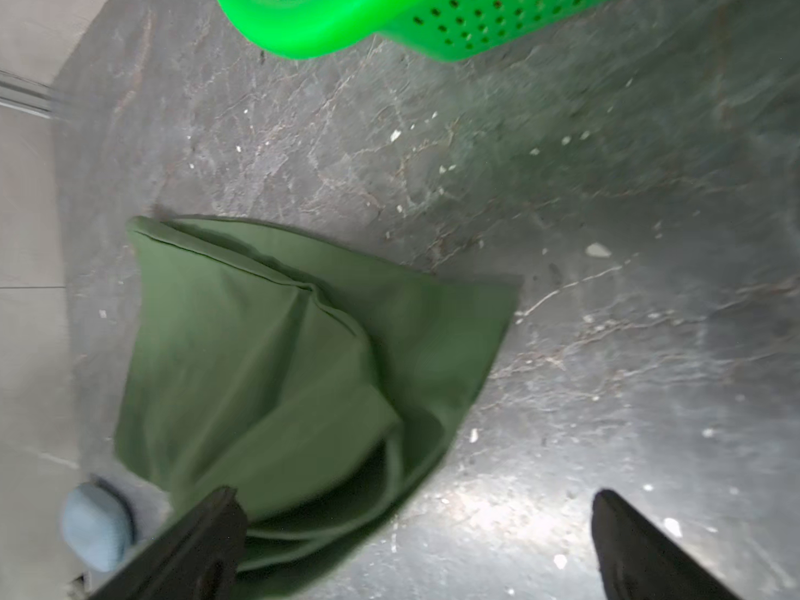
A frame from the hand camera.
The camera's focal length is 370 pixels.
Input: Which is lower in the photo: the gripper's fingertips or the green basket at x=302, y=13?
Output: the gripper's fingertips
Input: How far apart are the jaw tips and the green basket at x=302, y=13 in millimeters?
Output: 134 mm
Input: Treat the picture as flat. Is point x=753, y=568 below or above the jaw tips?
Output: below
